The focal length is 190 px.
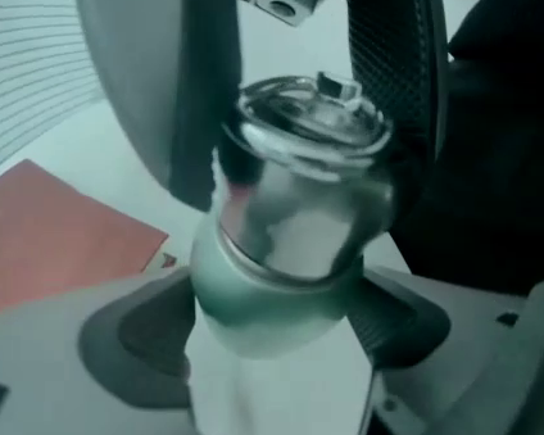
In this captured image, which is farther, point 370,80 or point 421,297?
point 370,80

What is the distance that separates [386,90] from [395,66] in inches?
0.42

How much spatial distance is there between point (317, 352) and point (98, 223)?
0.183 m

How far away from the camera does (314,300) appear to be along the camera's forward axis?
0.052 metres

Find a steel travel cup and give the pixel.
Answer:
(295, 221)

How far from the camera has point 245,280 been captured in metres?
0.048

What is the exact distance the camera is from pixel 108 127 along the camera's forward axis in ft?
0.884

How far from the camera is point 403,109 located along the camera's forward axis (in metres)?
0.057

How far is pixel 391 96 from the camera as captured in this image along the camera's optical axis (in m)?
0.060

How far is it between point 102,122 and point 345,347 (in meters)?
0.503

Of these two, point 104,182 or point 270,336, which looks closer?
point 270,336

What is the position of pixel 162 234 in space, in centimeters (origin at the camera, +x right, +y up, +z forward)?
(-7.5, -1.4, 12.5)

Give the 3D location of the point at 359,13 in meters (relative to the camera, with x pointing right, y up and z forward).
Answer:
(0.042, 0.090, 0.053)

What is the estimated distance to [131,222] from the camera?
12.5 centimetres

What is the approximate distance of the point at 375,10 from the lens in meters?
0.046

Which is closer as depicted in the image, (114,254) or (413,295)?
(413,295)

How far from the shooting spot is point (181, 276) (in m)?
0.062

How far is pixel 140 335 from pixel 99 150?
31.9cm
